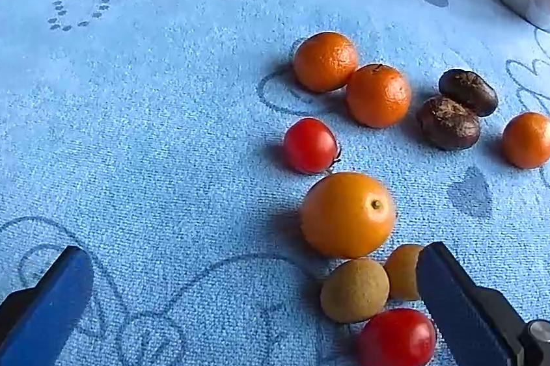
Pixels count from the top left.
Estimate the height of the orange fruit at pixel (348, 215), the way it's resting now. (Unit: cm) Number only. 3.7
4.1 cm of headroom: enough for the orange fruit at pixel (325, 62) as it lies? Yes
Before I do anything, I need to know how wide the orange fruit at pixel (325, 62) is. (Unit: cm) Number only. 4.0
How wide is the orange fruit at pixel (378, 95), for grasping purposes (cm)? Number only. 3.9
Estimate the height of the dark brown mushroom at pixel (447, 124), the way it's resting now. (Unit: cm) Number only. 2.1
